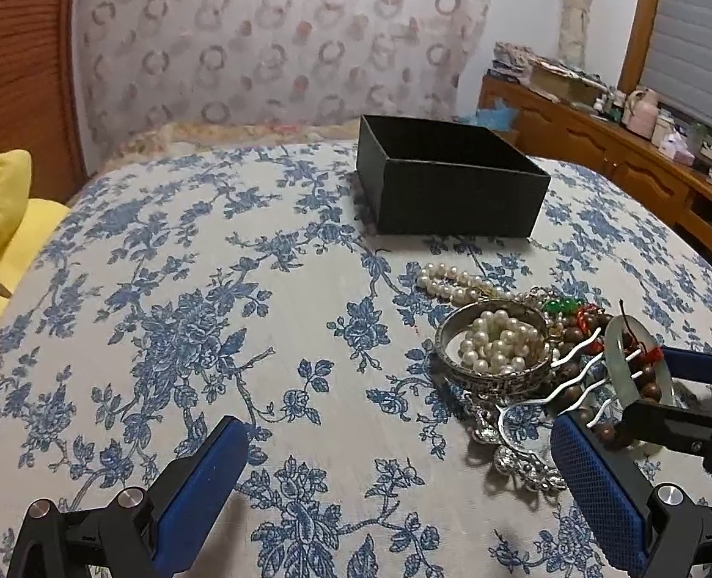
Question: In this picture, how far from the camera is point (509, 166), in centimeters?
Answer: Depth: 29.9 cm.

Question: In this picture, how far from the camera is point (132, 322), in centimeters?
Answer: Depth: 18.5 cm.

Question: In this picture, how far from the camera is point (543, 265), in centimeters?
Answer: Depth: 25.4 cm.

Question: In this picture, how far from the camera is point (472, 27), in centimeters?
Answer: Depth: 176.7 cm.

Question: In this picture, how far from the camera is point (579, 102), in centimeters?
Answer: Depth: 145.8 cm.

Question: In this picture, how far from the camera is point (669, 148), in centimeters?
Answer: Depth: 103.6 cm.

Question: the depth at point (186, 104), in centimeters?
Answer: The camera is 175.3 cm from point (186, 104).

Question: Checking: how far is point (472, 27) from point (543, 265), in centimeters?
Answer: That's roughly 223.0 cm.

